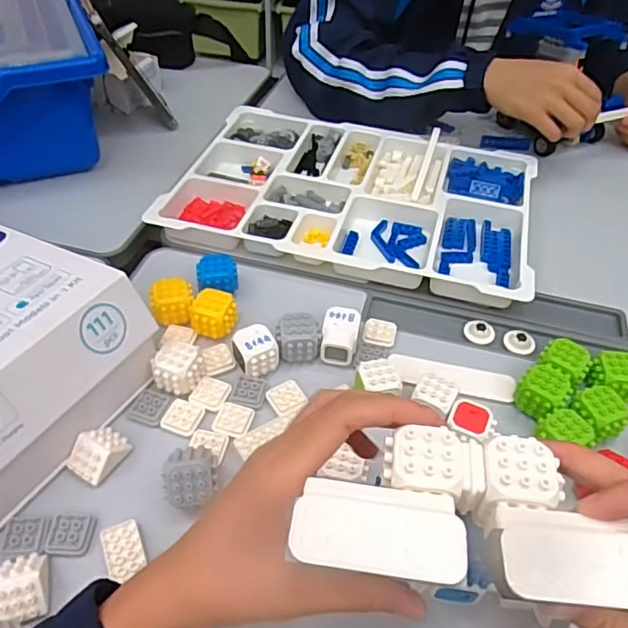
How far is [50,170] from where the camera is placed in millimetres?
672

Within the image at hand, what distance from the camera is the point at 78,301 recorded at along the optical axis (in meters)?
0.41

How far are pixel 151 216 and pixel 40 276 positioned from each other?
0.17m

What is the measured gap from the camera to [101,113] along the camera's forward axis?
78.3 centimetres

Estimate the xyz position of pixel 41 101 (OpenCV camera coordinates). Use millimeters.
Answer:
(-297, -232, 634)

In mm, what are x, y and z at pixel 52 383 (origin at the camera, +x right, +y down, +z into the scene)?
(-174, 46, 387)

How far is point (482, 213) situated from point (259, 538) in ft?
1.58

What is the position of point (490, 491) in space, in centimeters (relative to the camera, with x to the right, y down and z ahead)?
(7.5, 7.6, 24.7)

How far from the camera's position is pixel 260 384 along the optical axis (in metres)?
0.47

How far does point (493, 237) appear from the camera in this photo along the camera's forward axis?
61.1 cm

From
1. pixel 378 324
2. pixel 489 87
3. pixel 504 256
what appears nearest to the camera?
pixel 378 324

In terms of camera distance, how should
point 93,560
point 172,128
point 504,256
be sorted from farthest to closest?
point 172,128 → point 504,256 → point 93,560

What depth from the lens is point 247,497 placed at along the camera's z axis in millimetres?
258

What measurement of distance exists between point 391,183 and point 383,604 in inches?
20.29

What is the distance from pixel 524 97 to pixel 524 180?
90 millimetres

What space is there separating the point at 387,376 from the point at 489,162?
0.38 metres

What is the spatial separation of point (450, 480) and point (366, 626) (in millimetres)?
162

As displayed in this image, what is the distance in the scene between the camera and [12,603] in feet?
1.12

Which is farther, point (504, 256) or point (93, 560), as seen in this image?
point (504, 256)

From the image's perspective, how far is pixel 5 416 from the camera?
36.4 cm

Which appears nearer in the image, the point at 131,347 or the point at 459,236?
the point at 131,347

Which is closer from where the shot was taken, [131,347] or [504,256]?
[131,347]

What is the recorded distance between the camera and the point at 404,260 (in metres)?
0.59
